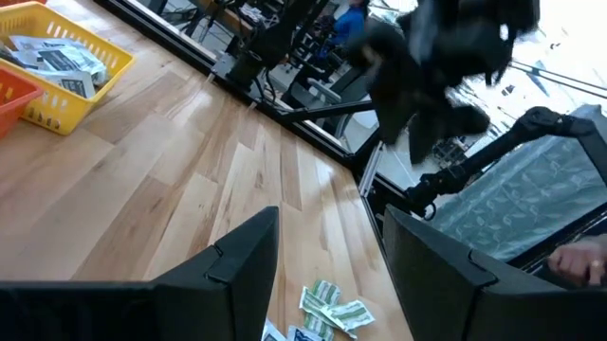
Considering only the image, should the yellow basket located at <60, 109> be slid left or right to align with the gripper? Answer: right
How should the gripper move laterally to line up with the green-striped packet located at <348, 315>: to the right or to the left? Answer: right
Does moving the gripper forward 13 centimetres result in the fingertips passing the green-striped packet located at <348, 315>? True or false? Answer: False.
With respect to the picture, does the green-striped packet located at <348, 315> head down or up to reach the yellow basket located at <60, 109>? Answer: up
